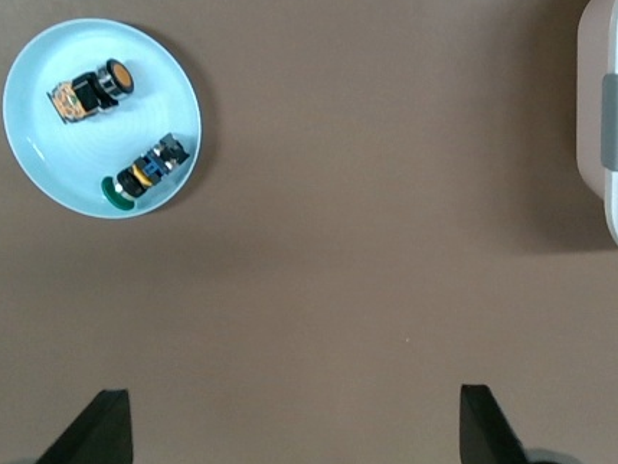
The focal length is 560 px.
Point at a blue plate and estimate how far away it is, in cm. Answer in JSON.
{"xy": [68, 157], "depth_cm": 53.8}
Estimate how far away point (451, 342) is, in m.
0.58
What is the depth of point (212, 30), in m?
0.51
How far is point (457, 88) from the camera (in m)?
0.51
